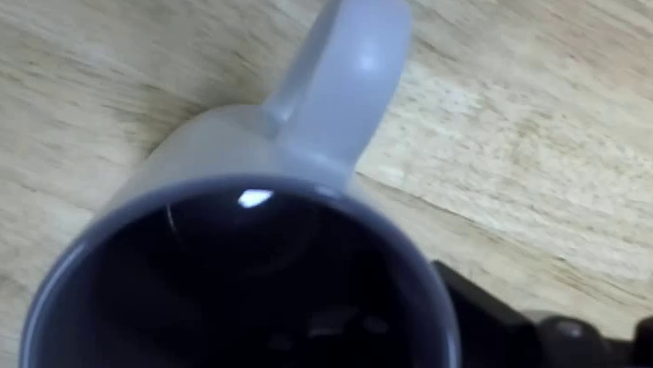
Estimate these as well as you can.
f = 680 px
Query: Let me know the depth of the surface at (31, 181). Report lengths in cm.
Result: Roughly 23.5 cm.
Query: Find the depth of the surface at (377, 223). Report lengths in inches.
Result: Roughly 5.0 in.
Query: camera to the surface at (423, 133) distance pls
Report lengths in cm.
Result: Roughly 25.8 cm.
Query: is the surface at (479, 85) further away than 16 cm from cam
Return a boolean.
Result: True
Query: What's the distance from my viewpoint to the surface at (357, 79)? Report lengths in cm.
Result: Roughly 15.0 cm.
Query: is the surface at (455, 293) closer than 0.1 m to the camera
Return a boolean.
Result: False
